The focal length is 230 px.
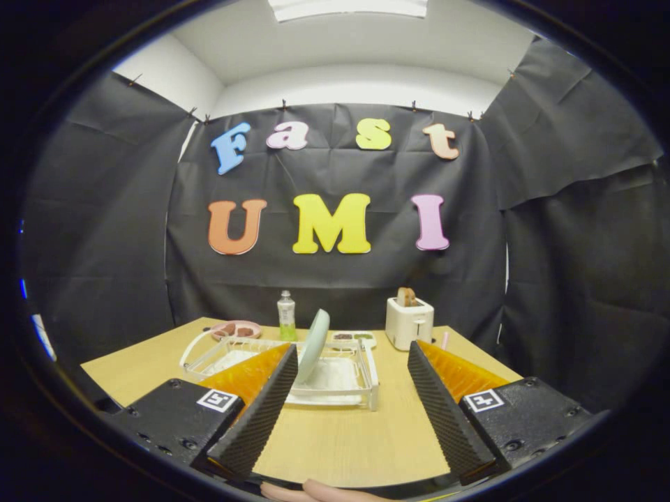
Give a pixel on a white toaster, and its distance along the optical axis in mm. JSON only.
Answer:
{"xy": [409, 322], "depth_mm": 617}

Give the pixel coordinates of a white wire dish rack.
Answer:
(350, 380)

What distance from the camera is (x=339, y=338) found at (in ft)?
2.425

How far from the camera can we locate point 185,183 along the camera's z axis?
3.284ft

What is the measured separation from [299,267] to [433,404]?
0.946m

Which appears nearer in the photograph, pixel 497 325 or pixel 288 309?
pixel 288 309

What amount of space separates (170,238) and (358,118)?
50.12 inches

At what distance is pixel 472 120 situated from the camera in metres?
0.933

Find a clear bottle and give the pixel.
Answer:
[286,316]

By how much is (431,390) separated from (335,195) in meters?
1.006

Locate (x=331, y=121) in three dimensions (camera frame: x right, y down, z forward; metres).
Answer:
(-0.041, -0.818, 1.044)

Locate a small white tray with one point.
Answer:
[354, 338]

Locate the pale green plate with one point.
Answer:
(313, 336)

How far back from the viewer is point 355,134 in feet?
3.387

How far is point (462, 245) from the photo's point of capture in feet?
3.083

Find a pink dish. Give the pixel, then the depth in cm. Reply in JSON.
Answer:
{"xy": [239, 325], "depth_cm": 82.9}

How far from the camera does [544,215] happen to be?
0.582 metres

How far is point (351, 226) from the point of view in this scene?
1001 mm

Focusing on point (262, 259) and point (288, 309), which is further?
point (262, 259)

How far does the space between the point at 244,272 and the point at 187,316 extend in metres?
0.478

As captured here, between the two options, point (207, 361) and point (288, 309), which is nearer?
point (207, 361)

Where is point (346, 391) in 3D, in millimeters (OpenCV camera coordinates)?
(13, 289, 328)

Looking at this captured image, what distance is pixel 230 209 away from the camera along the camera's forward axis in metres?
1.023
